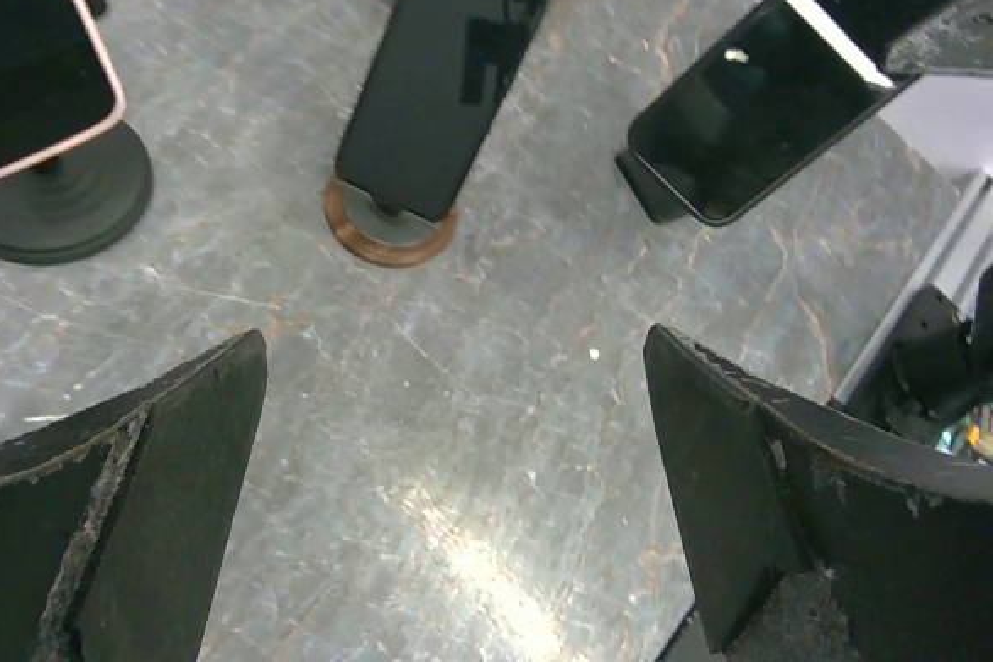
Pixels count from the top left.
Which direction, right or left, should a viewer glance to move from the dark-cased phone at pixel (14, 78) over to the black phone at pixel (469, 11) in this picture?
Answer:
Right.
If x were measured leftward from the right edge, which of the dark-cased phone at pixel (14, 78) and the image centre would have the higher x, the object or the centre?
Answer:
The object.
